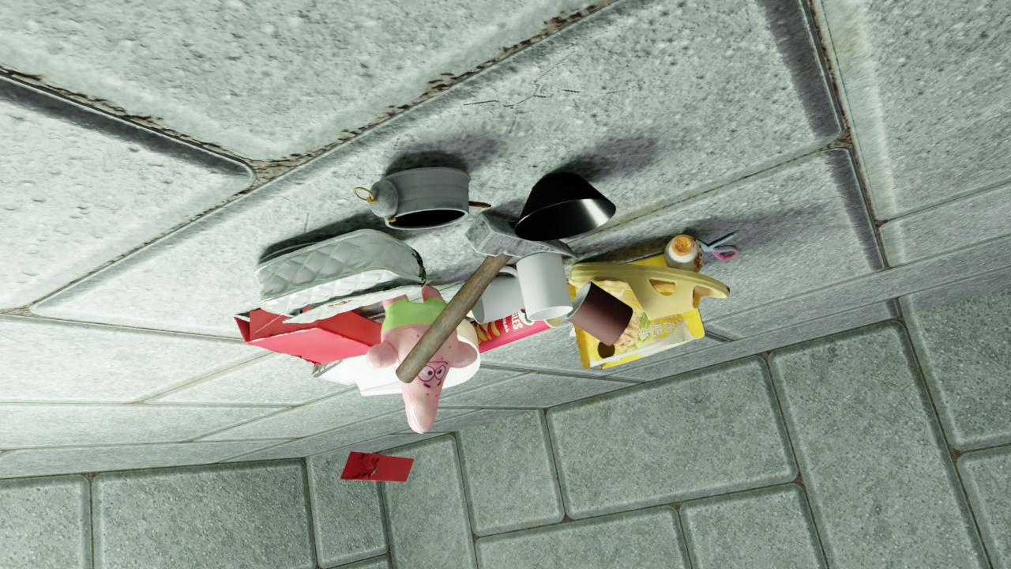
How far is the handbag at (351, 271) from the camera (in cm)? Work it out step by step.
Edges: (260, 301), (421, 256)
Actual size across the view ≈ 21.5 cm
Apparent size = √((421 - 260)² + (301 - 256)²) = 167 px
Focal length ≈ 720 px
Depth = focal length · actual size / apparent size = 720 · 21.5 / 167 = 92.7 cm
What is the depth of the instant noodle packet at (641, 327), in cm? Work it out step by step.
Edges: (579, 351), (698, 310)
Actual size across the view ≈ 22.4 cm
Apparent size = √((698 - 579)² + (351 - 310)²) = 126 px
Depth = focal length · actual size / apparent size = 720 · 22.4 / 126 = 128.0 cm
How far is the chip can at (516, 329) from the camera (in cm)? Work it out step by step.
Edges: (478, 343), (561, 318)
Actual size across the view ≈ 16.9 cm
Apparent size = √((561 - 478)² + (343 - 318)²) = 87 px
Depth = focal length · actual size / apparent size = 720 · 16.9 / 87 = 139.9 cm
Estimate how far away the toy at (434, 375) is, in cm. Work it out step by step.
Edges: (400, 296), (474, 372)
Actual size across the view ≈ 16.7 cm
Apparent size = √((474 - 400)² + (372 - 296)²) = 106 px
Depth = focal length · actual size / apparent size = 720 · 16.7 / 106 = 113.4 cm
